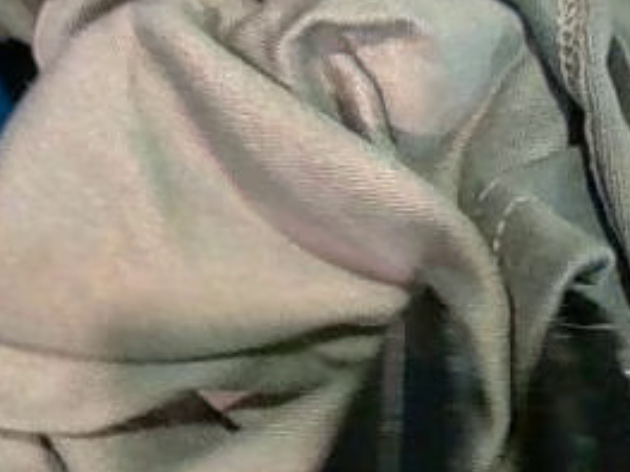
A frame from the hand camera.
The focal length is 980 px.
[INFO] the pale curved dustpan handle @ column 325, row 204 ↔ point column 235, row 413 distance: Pale curved dustpan handle not visible
[INFO] viewer distance to point column 408, row 358: 89 mm
